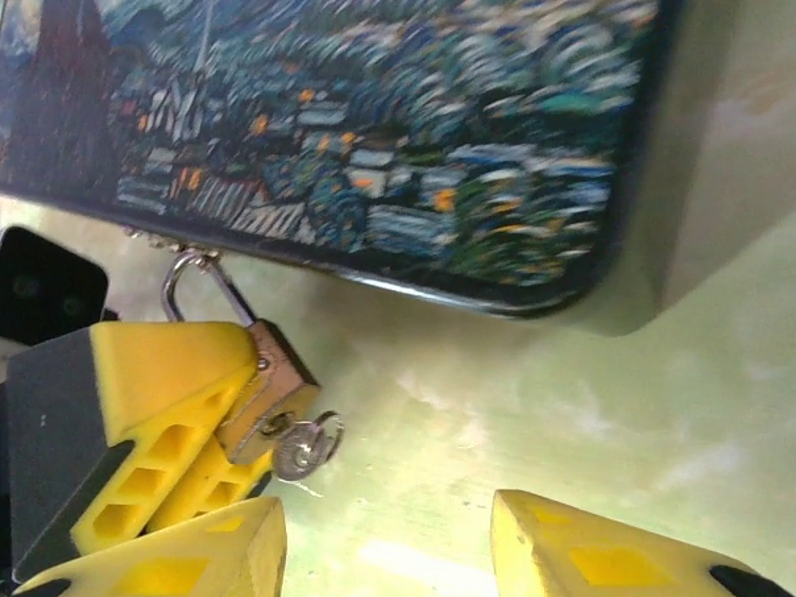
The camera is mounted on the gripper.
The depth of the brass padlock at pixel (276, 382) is 0.128 m.
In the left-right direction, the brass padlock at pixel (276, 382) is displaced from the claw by 0.027 m left.
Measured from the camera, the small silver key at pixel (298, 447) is 0.130 m away.
